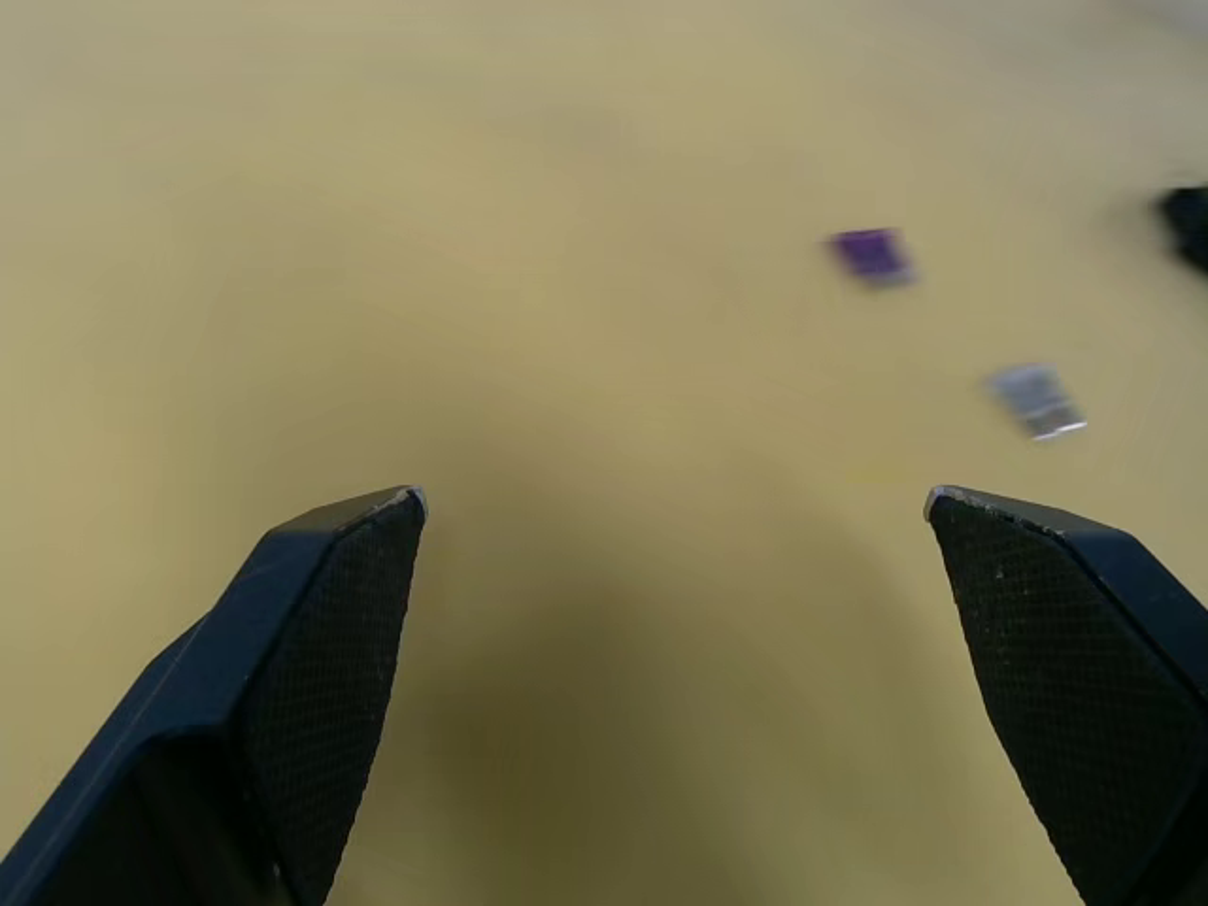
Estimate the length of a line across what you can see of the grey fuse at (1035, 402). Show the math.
Real size ~ 1.9 cm
Edges: (1013, 366), (1056, 435)
Size in pixels = sqrt((1056 - 1013)**2 + (435 - 366)**2) = 81 px
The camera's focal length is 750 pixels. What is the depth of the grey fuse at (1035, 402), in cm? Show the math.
Distance from the camera = focal length * real size / size in pixels = 750 * 1.9 / 81 = 17.6 cm
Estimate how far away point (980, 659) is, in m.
0.090
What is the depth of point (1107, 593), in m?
0.068
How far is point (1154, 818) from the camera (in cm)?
6.1
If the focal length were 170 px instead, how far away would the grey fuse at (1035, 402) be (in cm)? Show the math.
Distance from the camera = focal length * real size / size in pixels = 170 * 1.9 / 81 = 4.0 cm
